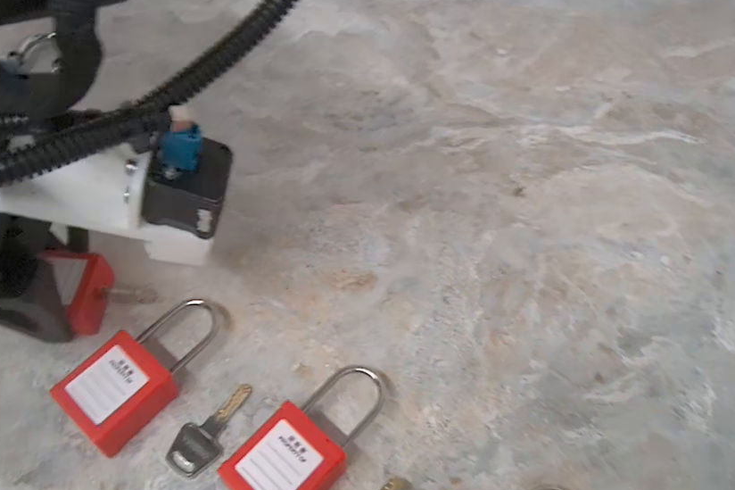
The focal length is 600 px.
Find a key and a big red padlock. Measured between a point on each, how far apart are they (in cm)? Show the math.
Key: pixel (193, 450), depth ≈ 29.5 cm
Big red padlock: pixel (282, 469), depth ≈ 27.1 cm
Difference in the image plane ≈ 4.7 cm
Depth difference = 29.5 - 27.1 = 2.4 cm
Distance = √(difference in the image plane² + depth difference²) = √(4.7² + 2.4²) = 5.3 cm
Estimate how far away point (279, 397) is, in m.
0.311
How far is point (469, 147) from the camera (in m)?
0.397
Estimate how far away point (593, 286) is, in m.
0.343
